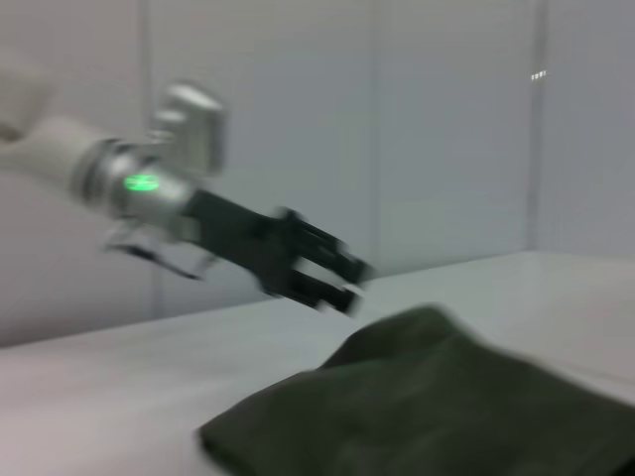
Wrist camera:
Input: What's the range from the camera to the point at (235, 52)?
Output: 90.8 cm.
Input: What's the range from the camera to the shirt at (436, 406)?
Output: 48.2 cm.
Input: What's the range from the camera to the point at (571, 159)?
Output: 121.2 cm.
